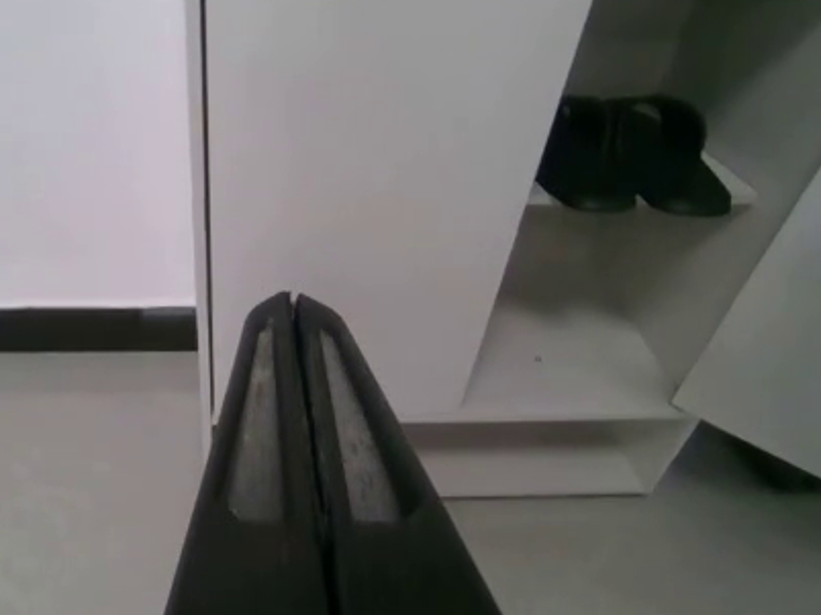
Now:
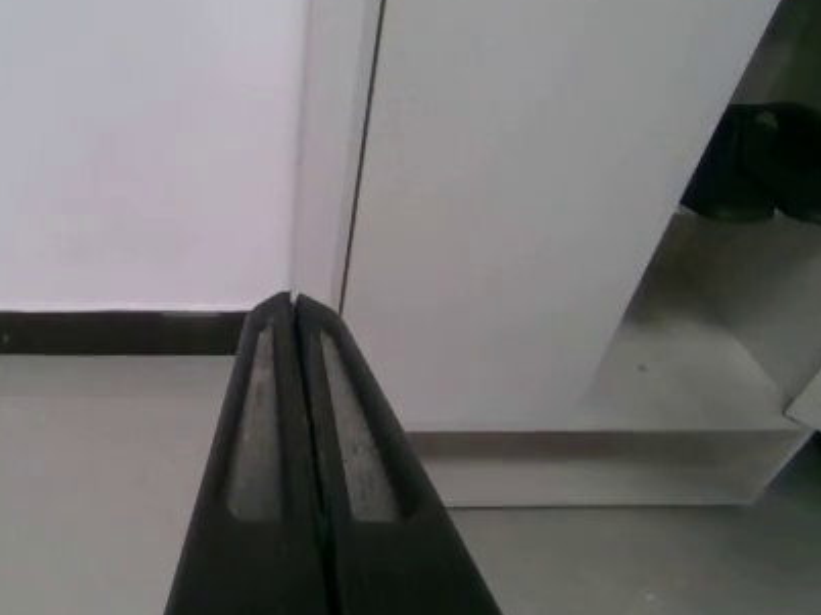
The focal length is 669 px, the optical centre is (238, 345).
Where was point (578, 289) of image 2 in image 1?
[446, 279]
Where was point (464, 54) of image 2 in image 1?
[293, 46]
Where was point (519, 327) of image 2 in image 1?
[392, 318]
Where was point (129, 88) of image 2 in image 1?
[25, 86]
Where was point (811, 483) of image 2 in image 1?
[715, 471]
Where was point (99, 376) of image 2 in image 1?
[16, 373]
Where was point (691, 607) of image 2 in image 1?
[584, 595]
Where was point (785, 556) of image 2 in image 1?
[682, 544]
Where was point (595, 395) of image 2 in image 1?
[489, 386]
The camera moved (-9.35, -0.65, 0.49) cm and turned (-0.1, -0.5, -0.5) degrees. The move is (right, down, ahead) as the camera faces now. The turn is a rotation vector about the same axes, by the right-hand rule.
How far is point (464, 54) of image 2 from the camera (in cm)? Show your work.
Same point in image 1: (293, 46)
Lens distortion: small
Without the rotation = (293, 46) rotated by (0.1, 0.5, 0.5) degrees = (302, 45)
Disparity in x = 302 − 464 = -162 px
Pixels from centre = 302 − 238 = 64 px
Depth = (focal length × move right − pixels from centre × move ahead) / disparity = (669 × (-9.35) − 64 × 0.49) / (-162) = (-6255.15 − 31.36) / (-162) = -6286.51 / (-162) = 38.8 cm
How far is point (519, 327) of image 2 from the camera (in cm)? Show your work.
Same point in image 1: (392, 318)
Lens distortion: small
Without the rotation = (392, 318) rotated by (0.1, 0.5, 0.5) degrees = (398, 318)
Disparity in x = 398 − 519 = -121 px
Pixels from centre = 398 − 238 = 160 px
Depth = (focal length × move right − pixels from centre × move ahead) / disparity = (669 × (-9.35) − 160 × 0.49) / (-121) = (-6255.15 − 78.4) / (-121) = -6333.55 / (-121) = 52.3 cm
